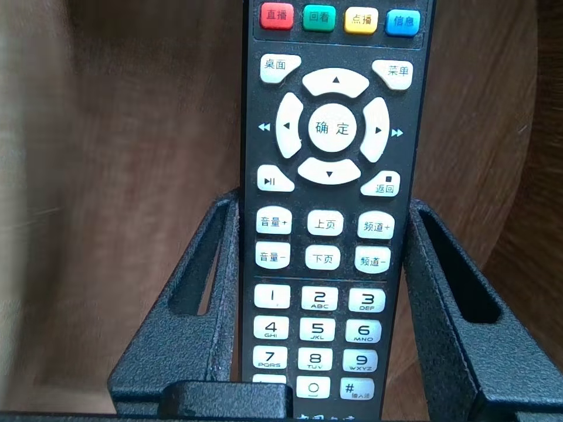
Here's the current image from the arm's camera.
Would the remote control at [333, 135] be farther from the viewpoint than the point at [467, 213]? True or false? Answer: false
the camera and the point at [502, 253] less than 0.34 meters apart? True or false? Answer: true
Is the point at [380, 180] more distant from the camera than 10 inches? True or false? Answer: false
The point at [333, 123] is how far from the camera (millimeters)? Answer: 104 millimeters
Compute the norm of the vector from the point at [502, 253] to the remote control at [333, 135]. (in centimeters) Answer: 12.8 centimeters
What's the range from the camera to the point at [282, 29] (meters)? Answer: 0.100 meters
